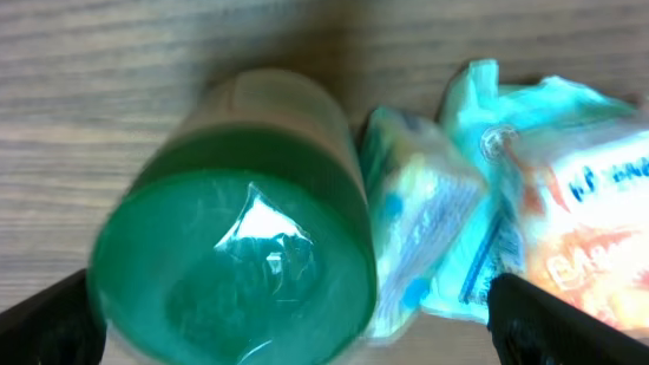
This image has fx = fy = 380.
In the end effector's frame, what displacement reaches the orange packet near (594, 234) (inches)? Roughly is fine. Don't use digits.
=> right three inches, up zero inches, forward one inch
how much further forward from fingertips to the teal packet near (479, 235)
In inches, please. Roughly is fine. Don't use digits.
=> two inches
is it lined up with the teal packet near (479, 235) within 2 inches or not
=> no
